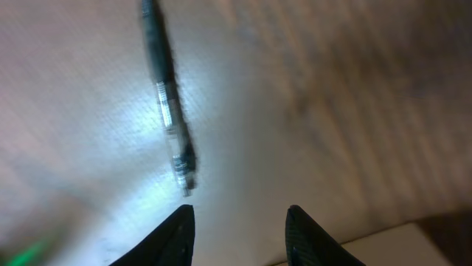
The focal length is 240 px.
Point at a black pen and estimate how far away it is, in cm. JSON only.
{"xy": [156, 41], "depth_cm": 15.2}
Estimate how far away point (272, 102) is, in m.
0.16
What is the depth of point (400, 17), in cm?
13.5
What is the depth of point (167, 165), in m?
0.19
